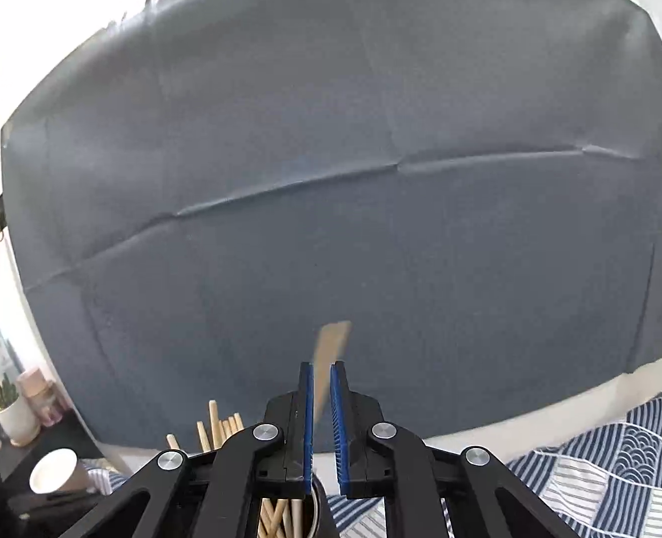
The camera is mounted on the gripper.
[request] Depth of pixel (97,303) from the viewer, in m? No need to be exact.
[reply] 0.30 metres
[request] What's the camera's distance to pixel (282,301), in m? No need to be exact.
[reply] 0.28 metres
[request] Which would the camera see as farther away: pixel (394,408) or pixel (422,48)?
[reply] pixel (394,408)
[request] What depth does the camera see pixel (448,182) at, in m? No need to be exact.
[reply] 0.24 metres
[request] How far does the camera sit from pixel (340,187), in m? No need to be exact.
[reply] 0.25 metres
[request] What's the range from the camera to pixel (468,183), in m? No need to be exact.
[reply] 0.24 metres
